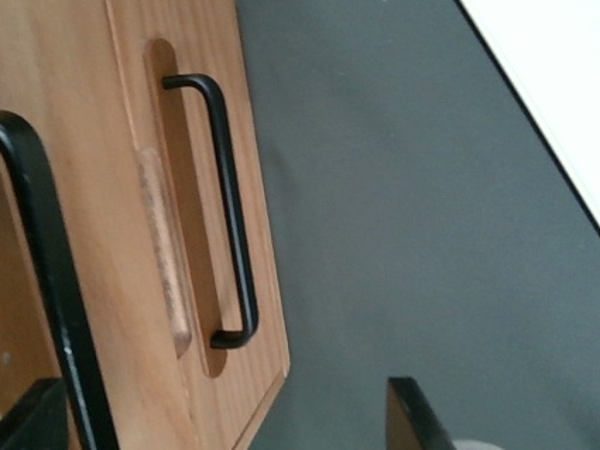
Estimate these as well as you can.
Looking at this photo, what's the depth of the surface at column 91, row 35 in millimeters? Return JSON. -> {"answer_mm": 244}
the surface at column 394, row 191 further from lens than the surface at column 57, row 107
Return JSON. -> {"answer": true}
Tell me how much more distant the surface at column 328, row 309 is than the surface at column 222, row 174. I need it in millimeters. Return JSON. -> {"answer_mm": 160}
